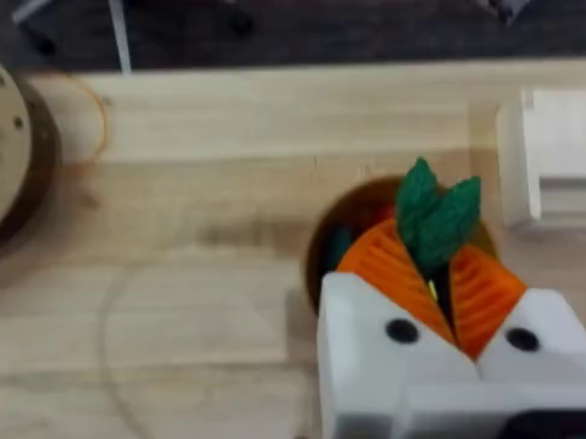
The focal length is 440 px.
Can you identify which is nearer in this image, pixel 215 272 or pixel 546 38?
pixel 215 272

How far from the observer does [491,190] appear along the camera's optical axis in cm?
41.5

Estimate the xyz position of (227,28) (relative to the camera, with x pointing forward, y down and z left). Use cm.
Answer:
(139.4, -59.3, 20.2)

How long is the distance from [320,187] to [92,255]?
0.219 metres

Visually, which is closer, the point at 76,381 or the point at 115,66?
the point at 76,381

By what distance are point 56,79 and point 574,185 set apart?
487mm

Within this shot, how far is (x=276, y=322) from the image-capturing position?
1.303 ft

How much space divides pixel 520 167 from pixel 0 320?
0.477m

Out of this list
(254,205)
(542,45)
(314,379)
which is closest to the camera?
(314,379)

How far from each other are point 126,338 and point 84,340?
1.44 inches

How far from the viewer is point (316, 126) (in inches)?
16.95

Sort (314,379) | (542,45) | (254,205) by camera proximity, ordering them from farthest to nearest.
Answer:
(542,45)
(254,205)
(314,379)

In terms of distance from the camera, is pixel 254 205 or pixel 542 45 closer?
pixel 254 205

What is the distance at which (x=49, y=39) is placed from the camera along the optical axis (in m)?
1.398

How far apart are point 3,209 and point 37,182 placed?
0.136 feet

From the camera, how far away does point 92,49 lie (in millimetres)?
1397

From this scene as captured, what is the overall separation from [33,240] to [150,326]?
0.136m

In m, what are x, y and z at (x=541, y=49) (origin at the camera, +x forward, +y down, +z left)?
(1.361, -0.528, -0.771)

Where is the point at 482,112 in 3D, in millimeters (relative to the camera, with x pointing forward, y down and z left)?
(430, -104, -186)

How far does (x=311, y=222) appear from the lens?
413mm

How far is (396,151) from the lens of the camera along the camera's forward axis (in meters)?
0.424

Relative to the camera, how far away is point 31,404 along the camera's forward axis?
1.274ft

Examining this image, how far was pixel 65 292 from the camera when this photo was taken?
1.333ft
